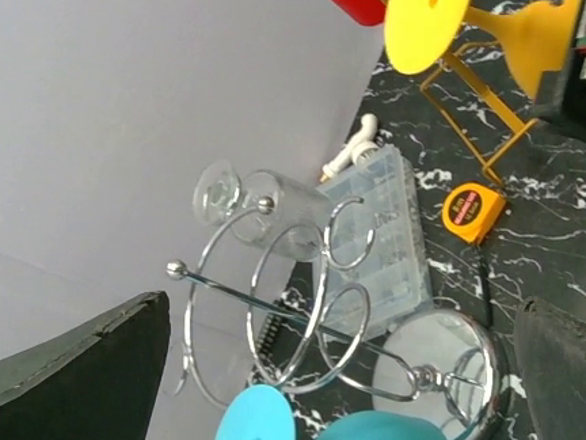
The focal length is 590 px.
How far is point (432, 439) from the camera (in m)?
0.442
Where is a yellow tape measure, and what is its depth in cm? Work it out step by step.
Position in the image: (472, 205)
Opposite edges: (456, 234), (485, 188)
Size in pixels = sqrt((485 - 456)^2 + (234 - 188)^2) = 54 px
True size: about 5.5 cm
Depth = focal length * true size / size in pixels = 590 * 5.5 / 54 = 60.1 cm
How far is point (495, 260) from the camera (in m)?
0.580
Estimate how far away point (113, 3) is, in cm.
59.6
